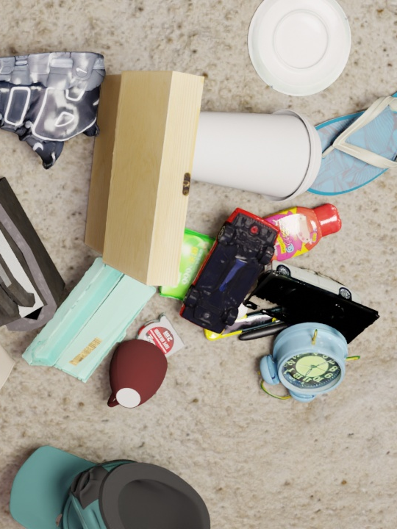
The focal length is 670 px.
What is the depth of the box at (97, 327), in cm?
99.9
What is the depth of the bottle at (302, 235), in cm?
102.8
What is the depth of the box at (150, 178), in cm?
87.9
